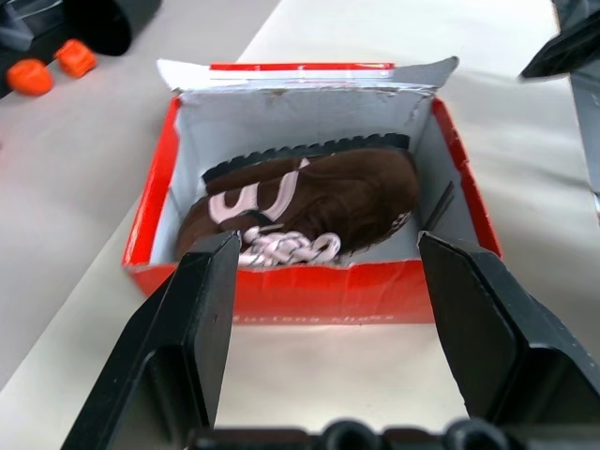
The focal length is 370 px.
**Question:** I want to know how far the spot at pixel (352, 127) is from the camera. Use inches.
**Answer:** roughly 10.1 in

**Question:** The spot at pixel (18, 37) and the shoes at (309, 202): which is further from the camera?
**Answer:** the spot at pixel (18, 37)

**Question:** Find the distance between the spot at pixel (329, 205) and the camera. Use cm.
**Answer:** roughly 22.4 cm

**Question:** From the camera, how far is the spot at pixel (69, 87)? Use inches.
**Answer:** roughly 15.0 in

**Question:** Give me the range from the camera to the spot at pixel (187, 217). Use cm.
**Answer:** roughly 23.4 cm

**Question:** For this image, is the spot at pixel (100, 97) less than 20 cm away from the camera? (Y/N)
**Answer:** N

